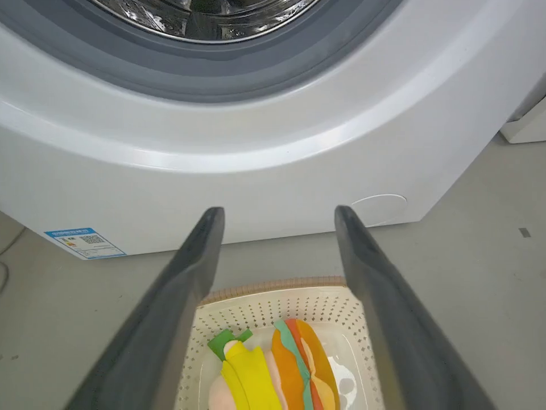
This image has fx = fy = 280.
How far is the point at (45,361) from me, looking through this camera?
The depth is 44.1 centimeters.
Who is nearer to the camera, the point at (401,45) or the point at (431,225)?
The point at (401,45) is nearer the lens.
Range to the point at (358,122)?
I'd say 29.2 centimeters.
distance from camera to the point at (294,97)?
That's 27.0 centimeters.
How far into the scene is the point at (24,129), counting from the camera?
Looks like 25.2 centimeters.
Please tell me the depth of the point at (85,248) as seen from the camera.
About 45.7 centimeters from the camera.
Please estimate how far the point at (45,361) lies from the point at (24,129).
Around 39.2 centimeters.
